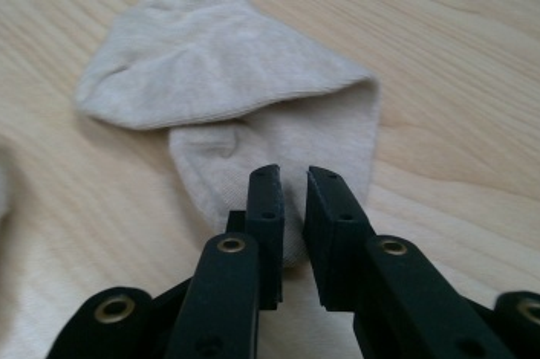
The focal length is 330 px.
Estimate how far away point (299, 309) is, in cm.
10.2
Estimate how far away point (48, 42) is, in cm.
13.8
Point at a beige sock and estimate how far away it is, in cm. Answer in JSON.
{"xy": [202, 69], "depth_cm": 11.9}
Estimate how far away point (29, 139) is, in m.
0.12
